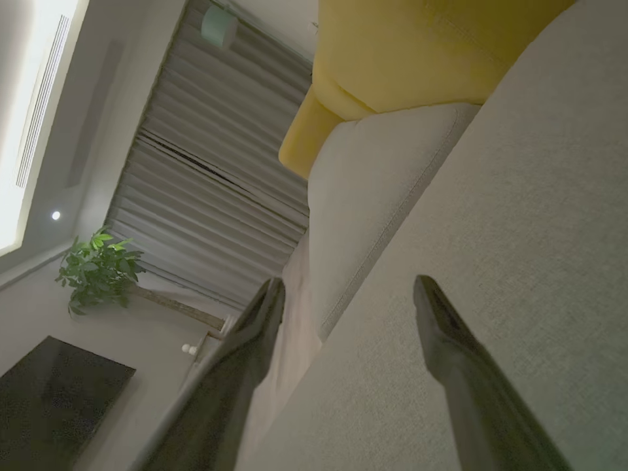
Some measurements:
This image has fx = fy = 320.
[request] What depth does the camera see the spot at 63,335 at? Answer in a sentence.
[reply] The depth at the spot at 63,335 is 2.75 m.
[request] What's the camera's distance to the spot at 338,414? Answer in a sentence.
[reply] As far as I can tell, the spot at 338,414 is 0.30 m from the camera.
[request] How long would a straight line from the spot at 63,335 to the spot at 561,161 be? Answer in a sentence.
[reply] From the spot at 63,335 to the spot at 561,161 it is 3.50 m.
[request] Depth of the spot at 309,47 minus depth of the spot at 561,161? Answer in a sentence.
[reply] The difference in camera distance, the spot at 309,47 minus the spot at 561,161, is 2.52 m.
